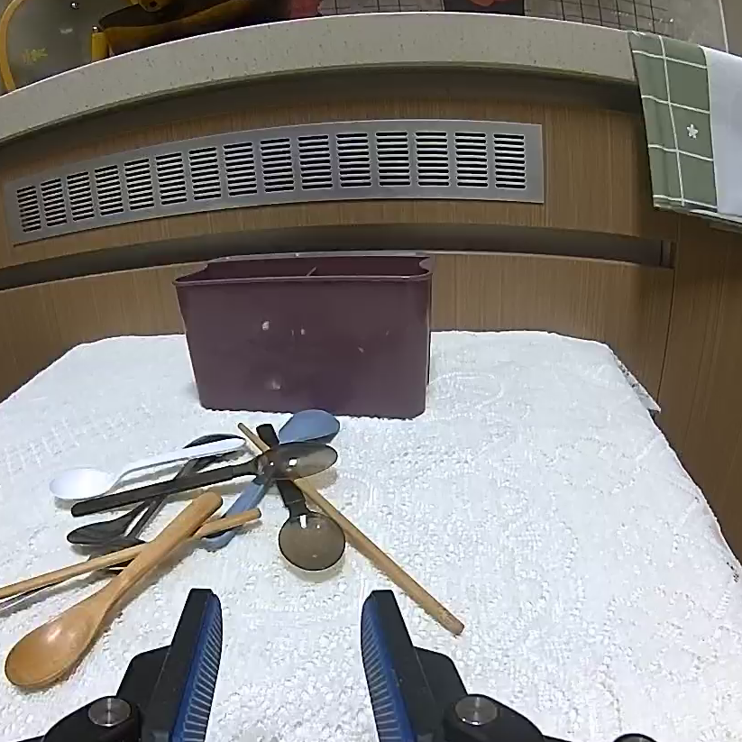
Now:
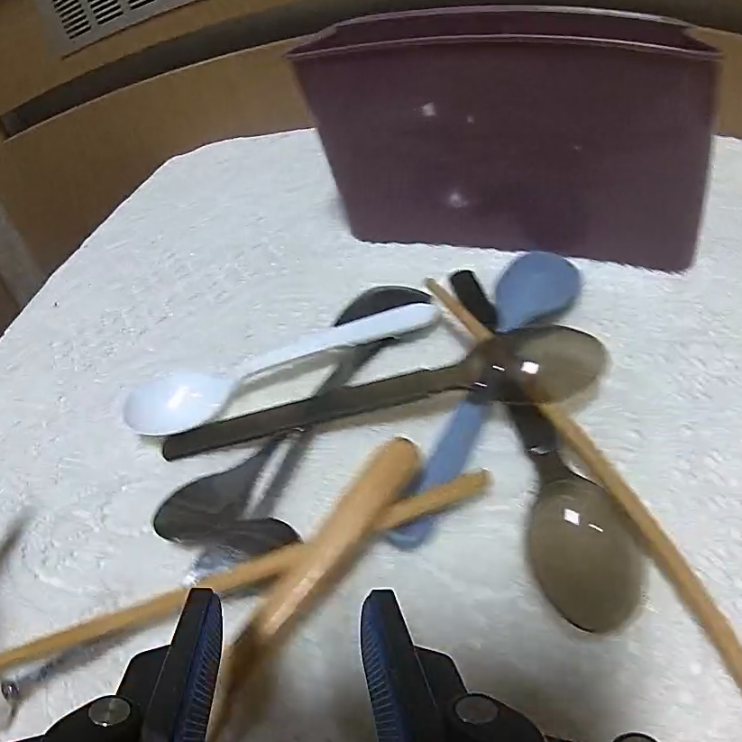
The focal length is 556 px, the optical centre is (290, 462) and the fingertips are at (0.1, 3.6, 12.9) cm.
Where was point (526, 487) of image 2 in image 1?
[282, 519]
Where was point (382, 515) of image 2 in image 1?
[195, 529]
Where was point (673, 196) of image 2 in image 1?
[406, 371]
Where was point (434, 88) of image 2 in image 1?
[268, 311]
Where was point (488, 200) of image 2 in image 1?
[294, 385]
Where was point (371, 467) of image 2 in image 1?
[193, 507]
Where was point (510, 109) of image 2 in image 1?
[305, 324]
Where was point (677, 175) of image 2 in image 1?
[407, 357]
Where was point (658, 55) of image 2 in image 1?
[396, 281]
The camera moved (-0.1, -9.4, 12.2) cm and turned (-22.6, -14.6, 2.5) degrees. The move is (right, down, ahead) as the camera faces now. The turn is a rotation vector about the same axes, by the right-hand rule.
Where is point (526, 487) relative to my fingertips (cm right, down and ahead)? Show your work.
Match in image 1: (282, 519)
Lens distortion: large, but it has little effect on this depth
Corrected for the turn = (282, 519) rotated by (22.6, 14.6, -2.5) degrees = (428, 289)
Shift in y = 289 - 487 = -198 px
Pixels from centre = 289 - 462 = -173 px
Depth = (focal length * move down - pixels from centre * move ahead) / shift = (556 * (-9.4) - (-173) * 12.2) / (-198) = (-5226.4 - (-2110.6)) / (-198) = -3115.8 / (-198) = 15.7 cm
Right of the camera ≈ 7.2 cm
Down from the camera ≈ 0.8 cm
From the fingertips = (right, down, depth) - fingertips = (7.2, 0.8, 15.7) - (0.1, 3.6, 12.9) = (7.1, -2.8, 2.8) cm
Between the fingers? no
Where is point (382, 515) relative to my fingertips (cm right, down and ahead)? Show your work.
Match in image 1: (195, 529)
Lens distortion: small
Corrected for the turn = (195, 529) rotated by (22.6, 14.6, -2.5) degrees = (337, 306)
Shift in y = 306 - 515 = -209 px
Pixels from centre = 306 - 462 = -156 px
Depth = (focal length * move down - pixels from centre * move ahead) / shift = (556 * (-9.4) - (-156) * 12.2) / (-209) = (-5226.4 - (-1903.2)) / (-209) = -3323.2 / (-209) = 15.9 cm
Right of the camera = (x - centre x) * depth / focal length = (382 - 290) * 15.9 / 556 = 2.6 cm
Down from the camera = (y - centre y) * depth / focal length = (515 - 462) * 15.9 / 556 = 1.5 cm
From the fingertips = (right, down, depth) - fingertips = (2.6, 1.5, 15.9) - (0.1, 3.6, 12.9) = (2.5, -2.1, 3.0) cm
Between the fingers? no
